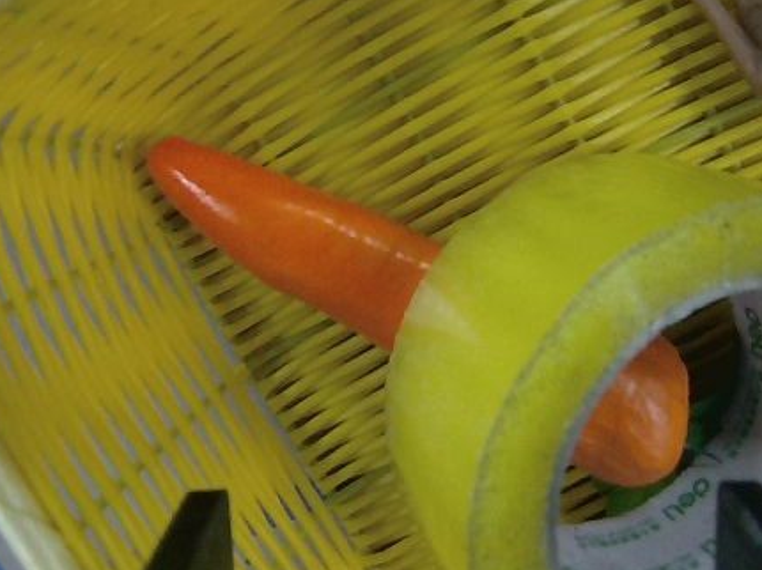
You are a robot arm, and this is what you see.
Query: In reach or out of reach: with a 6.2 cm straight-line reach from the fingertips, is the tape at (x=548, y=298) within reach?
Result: Yes
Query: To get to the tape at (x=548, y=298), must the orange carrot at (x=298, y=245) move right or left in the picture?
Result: Right
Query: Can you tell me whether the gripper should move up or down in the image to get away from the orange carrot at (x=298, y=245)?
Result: Down
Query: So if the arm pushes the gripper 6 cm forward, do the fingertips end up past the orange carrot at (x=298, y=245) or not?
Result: Yes
